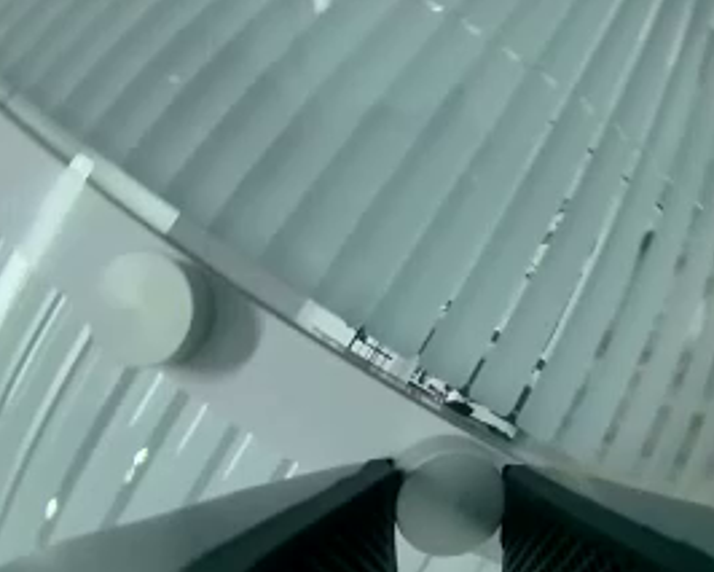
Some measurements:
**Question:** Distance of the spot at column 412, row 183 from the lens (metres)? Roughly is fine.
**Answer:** 0.15 metres, roughly.

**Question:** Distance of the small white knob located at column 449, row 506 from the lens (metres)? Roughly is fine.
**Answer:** 0.10 metres, roughly.

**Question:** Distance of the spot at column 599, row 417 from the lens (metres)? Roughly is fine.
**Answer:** 0.13 metres, roughly.

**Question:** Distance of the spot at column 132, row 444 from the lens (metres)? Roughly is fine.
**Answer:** 0.14 metres, roughly.

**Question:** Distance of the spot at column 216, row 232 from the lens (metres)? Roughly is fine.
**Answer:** 0.14 metres, roughly.

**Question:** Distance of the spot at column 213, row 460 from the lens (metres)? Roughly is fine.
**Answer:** 0.14 metres, roughly.

